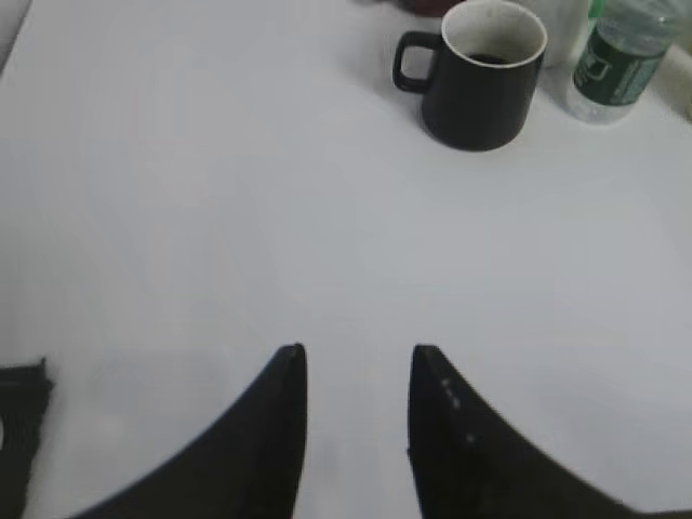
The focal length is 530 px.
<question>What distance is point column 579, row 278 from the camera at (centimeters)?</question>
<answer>Depth: 38.8 cm.</answer>
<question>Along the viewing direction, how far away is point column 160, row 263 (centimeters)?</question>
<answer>It's about 39.0 cm away.</answer>
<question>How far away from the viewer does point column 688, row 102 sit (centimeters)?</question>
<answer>About 48.8 cm.</answer>
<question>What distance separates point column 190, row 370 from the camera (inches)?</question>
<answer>It's roughly 13.7 in from the lens.</answer>
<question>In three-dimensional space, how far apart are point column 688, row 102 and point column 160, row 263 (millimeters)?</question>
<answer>Close to 479 mm.</answer>
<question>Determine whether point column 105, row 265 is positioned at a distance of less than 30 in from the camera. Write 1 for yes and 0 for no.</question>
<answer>1</answer>
